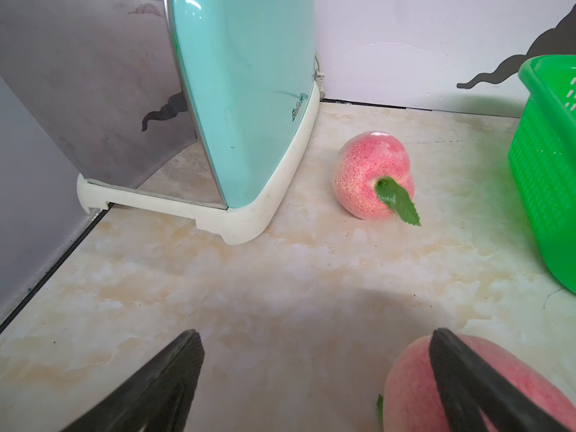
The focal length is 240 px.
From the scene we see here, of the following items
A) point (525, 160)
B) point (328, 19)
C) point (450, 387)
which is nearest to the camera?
point (450, 387)

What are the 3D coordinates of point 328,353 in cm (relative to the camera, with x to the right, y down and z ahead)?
(2.8, 8.4, 15.9)

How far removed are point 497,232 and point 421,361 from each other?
178 millimetres

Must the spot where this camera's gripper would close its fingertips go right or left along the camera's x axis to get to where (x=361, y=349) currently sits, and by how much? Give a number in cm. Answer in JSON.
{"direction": "right", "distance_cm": 3.9}

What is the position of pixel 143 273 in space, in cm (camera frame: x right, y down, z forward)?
(-11.2, 4.2, 20.4)

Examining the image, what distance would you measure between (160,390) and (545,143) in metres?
0.289

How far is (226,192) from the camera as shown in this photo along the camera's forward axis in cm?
18.4

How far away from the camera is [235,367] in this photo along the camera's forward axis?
0.159 metres

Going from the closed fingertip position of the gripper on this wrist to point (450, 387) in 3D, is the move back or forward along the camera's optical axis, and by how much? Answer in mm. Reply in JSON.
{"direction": "back", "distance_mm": 17}

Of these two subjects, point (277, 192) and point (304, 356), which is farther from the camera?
point (277, 192)

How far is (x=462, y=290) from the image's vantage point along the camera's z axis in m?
0.176

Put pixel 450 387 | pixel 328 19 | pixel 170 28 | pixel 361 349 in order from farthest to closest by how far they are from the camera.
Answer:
pixel 328 19 > pixel 361 349 > pixel 170 28 > pixel 450 387

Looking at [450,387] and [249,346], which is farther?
[249,346]

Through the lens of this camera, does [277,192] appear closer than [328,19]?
Yes

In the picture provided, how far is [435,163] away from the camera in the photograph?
0.886 ft

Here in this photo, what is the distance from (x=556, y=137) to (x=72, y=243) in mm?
416

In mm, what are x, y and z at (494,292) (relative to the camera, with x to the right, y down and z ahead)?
(161, 56, 173)

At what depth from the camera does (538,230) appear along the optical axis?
187 mm

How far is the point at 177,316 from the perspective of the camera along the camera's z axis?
18.2 cm

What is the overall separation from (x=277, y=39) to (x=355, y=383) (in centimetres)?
23.2

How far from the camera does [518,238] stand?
7.89 inches

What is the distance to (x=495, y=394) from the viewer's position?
5.9 cm

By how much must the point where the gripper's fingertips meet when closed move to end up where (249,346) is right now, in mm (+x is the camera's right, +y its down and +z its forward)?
(-35, 33, 70)

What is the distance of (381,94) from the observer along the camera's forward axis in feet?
1.275

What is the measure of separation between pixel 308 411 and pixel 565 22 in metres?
0.527

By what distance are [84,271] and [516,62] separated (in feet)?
1.890

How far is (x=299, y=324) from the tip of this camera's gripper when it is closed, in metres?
0.079
